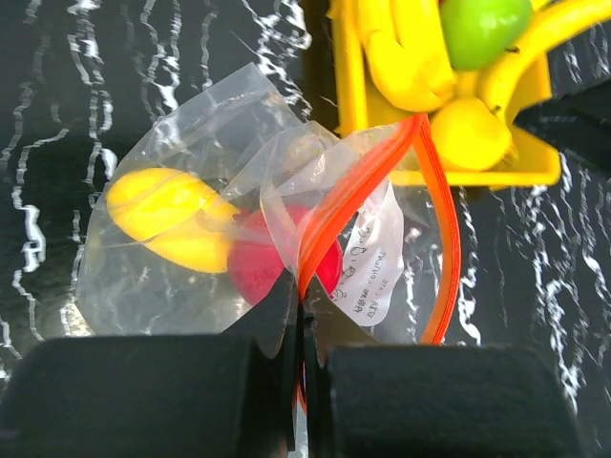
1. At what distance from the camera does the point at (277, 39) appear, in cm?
37.5 centimetres
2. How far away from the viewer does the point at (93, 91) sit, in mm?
314 millimetres
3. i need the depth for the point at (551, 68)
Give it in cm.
50.6 centimetres
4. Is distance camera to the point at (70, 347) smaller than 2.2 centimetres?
No
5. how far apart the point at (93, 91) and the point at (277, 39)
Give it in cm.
18.0 centimetres
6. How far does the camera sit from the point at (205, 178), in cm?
33.8 centimetres
